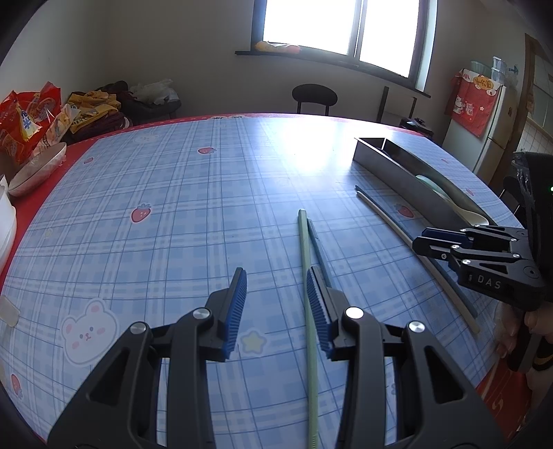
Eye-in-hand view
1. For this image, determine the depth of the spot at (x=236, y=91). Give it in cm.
101.7 centimeters
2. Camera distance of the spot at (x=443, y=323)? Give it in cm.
13.1 centimeters
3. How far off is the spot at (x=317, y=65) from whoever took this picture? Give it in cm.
100.5 centimeters
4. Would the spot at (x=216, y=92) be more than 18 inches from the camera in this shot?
yep
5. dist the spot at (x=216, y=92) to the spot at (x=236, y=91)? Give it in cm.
11.3 centimeters
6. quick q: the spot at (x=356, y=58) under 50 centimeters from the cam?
nope
